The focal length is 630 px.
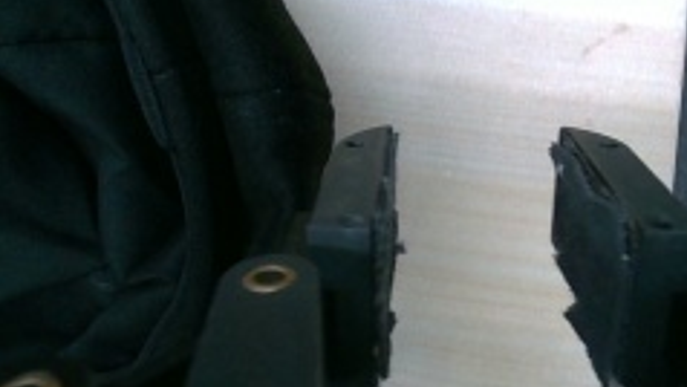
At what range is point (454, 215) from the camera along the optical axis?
192 millimetres

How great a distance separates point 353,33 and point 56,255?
4.52 inches

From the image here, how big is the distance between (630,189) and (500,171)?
111mm

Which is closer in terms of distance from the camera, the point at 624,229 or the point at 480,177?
the point at 624,229

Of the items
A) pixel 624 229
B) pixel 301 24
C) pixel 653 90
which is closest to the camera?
pixel 624 229

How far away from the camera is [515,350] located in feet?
0.61

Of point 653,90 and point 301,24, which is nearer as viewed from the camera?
point 653,90

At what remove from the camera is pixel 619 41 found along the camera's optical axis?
7.23 inches

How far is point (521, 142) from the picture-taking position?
7.43 inches

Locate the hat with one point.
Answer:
(27, 82)

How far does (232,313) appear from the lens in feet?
0.23

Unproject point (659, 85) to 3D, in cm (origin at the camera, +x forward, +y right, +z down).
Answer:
(18.1, 9.7, -3.3)

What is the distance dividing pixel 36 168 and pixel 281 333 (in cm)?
16.8

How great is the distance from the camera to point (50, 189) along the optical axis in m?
0.21

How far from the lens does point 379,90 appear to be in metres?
0.20

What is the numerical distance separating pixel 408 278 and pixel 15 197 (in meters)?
0.12

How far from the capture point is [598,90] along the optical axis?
18.5 centimetres

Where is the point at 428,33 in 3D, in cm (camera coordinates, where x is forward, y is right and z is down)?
(19.5, 2.7, -5.1)
